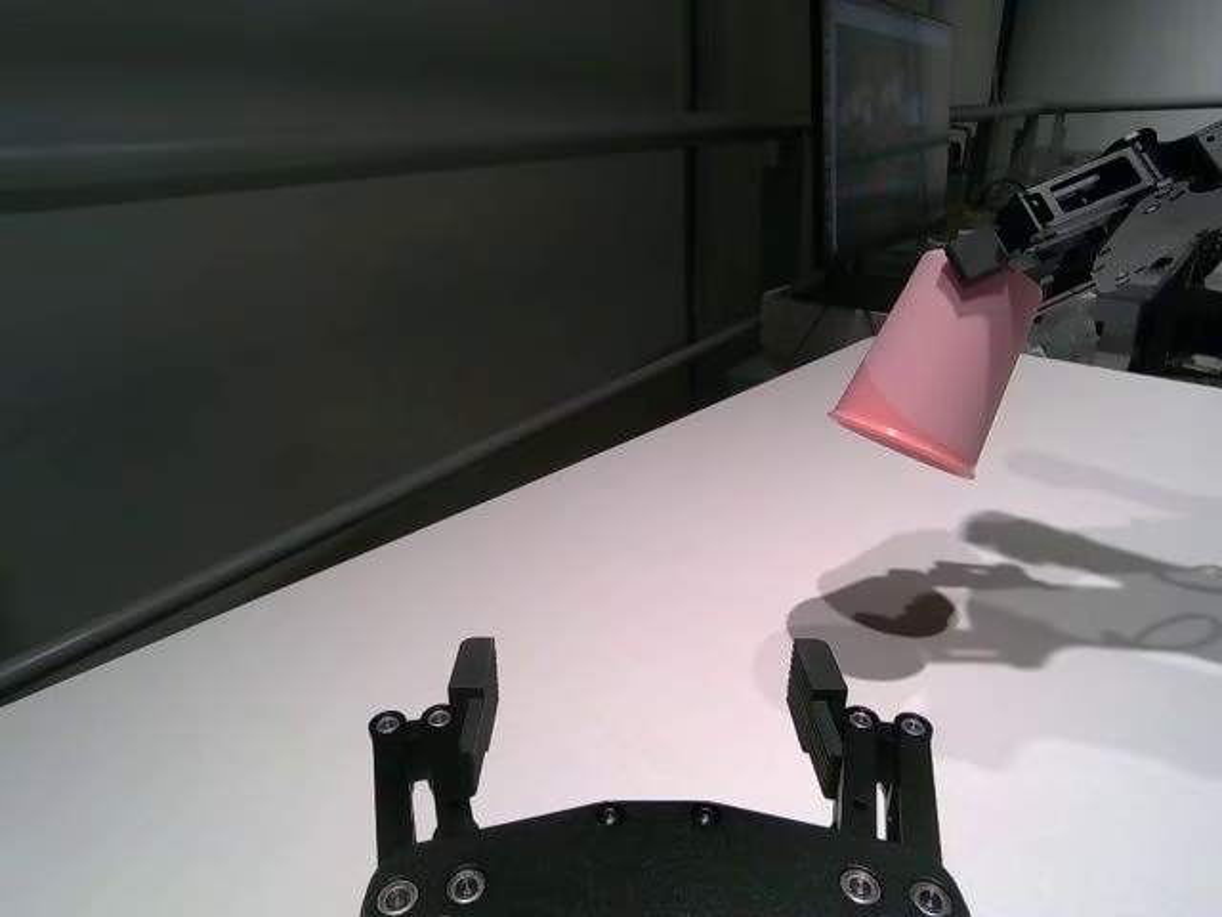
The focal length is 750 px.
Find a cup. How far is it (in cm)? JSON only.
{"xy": [934, 363], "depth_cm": 30.3}
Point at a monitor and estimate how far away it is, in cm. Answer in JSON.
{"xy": [886, 117], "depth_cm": 114.9}
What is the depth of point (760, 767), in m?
0.302
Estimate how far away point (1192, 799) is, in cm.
27.9
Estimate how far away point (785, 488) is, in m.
0.531
